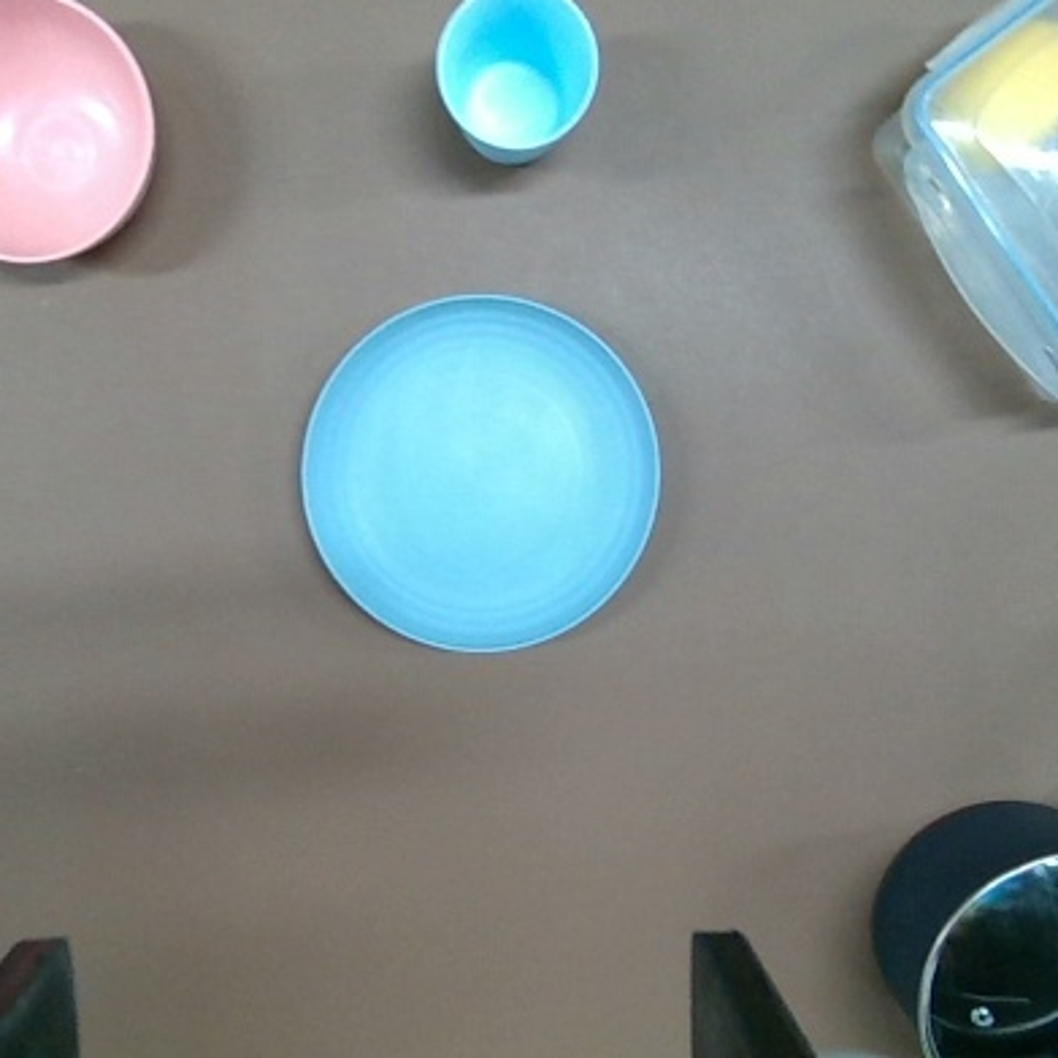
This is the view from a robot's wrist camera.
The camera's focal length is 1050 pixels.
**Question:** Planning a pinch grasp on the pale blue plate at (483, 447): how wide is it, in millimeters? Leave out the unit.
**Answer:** 202

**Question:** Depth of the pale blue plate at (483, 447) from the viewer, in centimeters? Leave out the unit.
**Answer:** 60.2

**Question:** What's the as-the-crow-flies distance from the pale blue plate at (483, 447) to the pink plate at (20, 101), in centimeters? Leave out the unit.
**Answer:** 31.3

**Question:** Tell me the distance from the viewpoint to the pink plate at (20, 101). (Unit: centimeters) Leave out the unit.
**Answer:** 56.1

